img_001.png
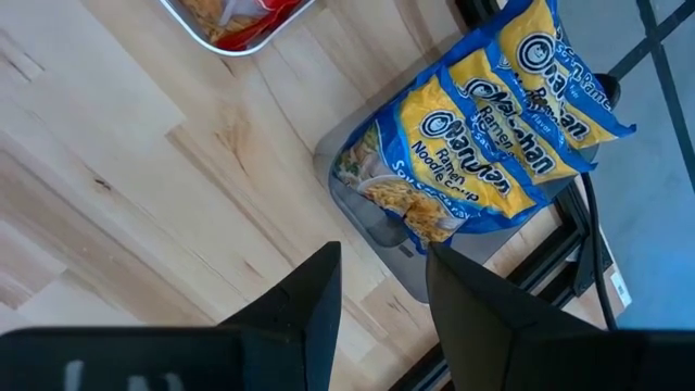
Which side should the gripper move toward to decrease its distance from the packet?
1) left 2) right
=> 2)
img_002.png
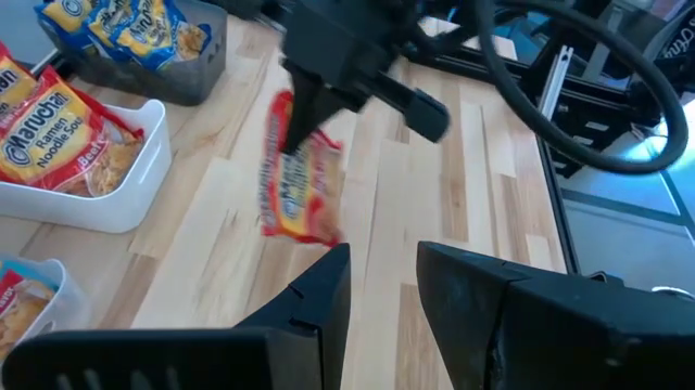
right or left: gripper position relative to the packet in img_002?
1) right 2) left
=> 1)
